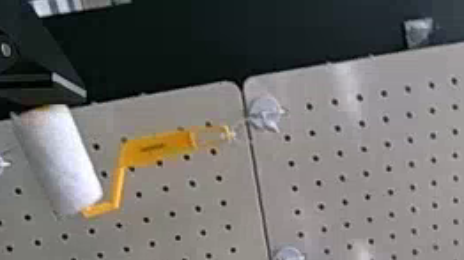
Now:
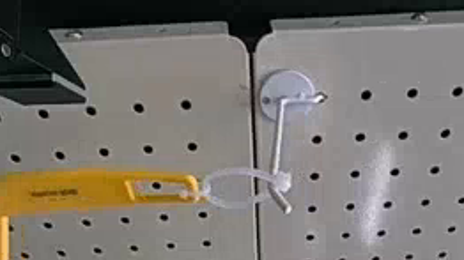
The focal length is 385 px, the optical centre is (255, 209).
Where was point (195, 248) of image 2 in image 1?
[220, 232]
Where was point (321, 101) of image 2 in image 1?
[285, 113]
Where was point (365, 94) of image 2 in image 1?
[309, 106]
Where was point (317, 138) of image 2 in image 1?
[288, 137]
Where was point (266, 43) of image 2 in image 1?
[248, 81]
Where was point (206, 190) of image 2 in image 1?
[233, 135]
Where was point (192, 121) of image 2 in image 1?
[212, 134]
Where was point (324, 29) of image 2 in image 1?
[279, 73]
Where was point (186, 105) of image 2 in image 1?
[208, 126]
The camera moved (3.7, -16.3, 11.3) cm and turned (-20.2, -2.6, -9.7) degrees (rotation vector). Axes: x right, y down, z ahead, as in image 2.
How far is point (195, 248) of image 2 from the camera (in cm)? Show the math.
In image 1: (220, 232)
Lens distortion: small
Without the rotation = (220, 232) rotated by (20.2, 2.6, 9.7) degrees = (245, 89)
Disparity in y = 89 - 248 = -159 px
Pixels from centre = 89 - 209 = -120 px
Depth = (focal length * move down - pixels from centre * move ahead) / disparity = (385 * (-16.3) - (-120) * 11.3) / (-159) = (-6275.5 - (-1356)) / (-159) = -4919.5 / (-159) = 30.9 cm
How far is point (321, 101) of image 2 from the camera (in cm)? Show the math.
In image 1: (285, 113)
Lens distortion: small
Without the rotation = (285, 113) rotated by (20.2, 2.6, 9.7) degrees = (341, -43)
Disparity in y = -43 - 101 = -144 px
Pixels from centre = -43 - 209 = -252 px
Depth = (focal length * move down - pixels from centre * move ahead) / disparity = (385 * (-16.3) - (-252) * 11.3) / (-144) = (-6275.5 - (-2847.6)) / (-144) = -3427.9 / (-144) = 23.8 cm
